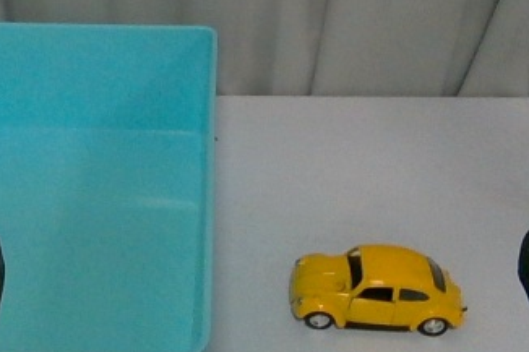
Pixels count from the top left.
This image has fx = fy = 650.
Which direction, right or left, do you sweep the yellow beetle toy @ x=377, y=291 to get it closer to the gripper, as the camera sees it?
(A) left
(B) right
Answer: A
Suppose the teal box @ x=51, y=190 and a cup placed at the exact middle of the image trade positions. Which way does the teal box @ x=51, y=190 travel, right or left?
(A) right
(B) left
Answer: A
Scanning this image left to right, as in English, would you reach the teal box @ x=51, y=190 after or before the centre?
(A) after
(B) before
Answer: B
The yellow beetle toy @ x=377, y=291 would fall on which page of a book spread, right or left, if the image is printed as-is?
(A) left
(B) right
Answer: B
